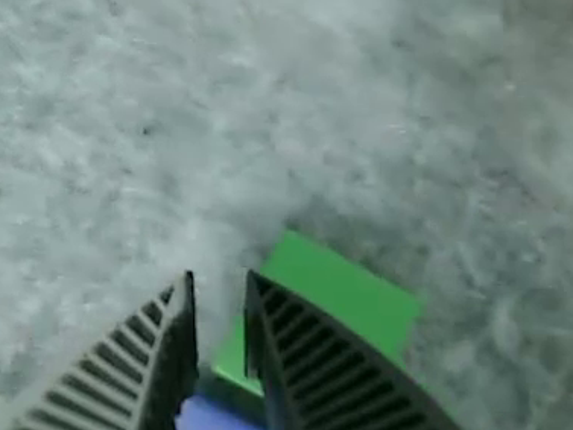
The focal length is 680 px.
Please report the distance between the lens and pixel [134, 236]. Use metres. 0.163
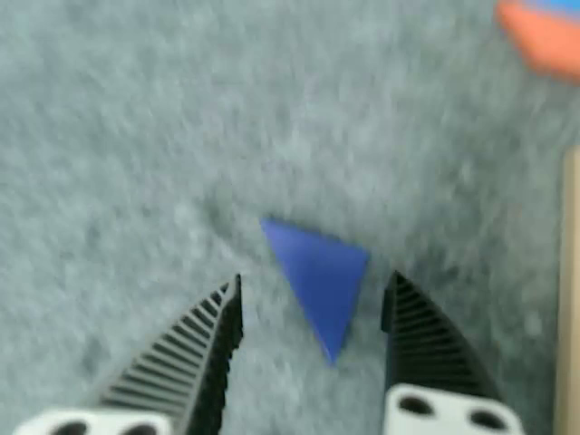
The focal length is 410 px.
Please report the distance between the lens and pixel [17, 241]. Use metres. 0.192
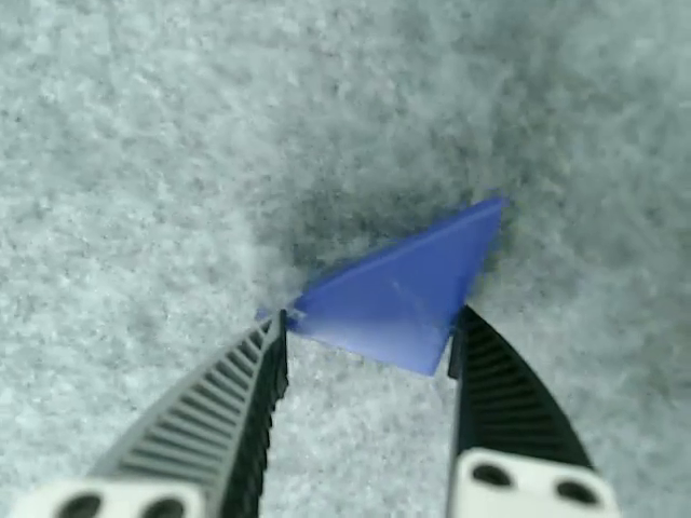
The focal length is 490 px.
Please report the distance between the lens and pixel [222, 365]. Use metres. 0.103
